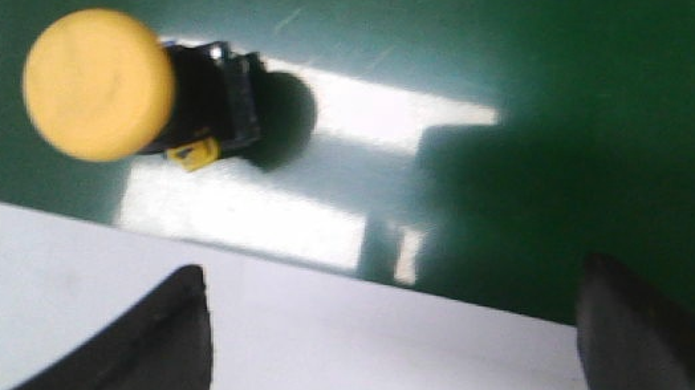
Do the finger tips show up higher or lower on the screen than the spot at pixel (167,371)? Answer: Higher
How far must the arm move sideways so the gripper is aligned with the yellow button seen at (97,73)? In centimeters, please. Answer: Left by 7.1 cm
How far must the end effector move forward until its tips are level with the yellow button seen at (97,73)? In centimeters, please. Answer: 4.8 cm
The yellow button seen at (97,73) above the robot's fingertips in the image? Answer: Yes
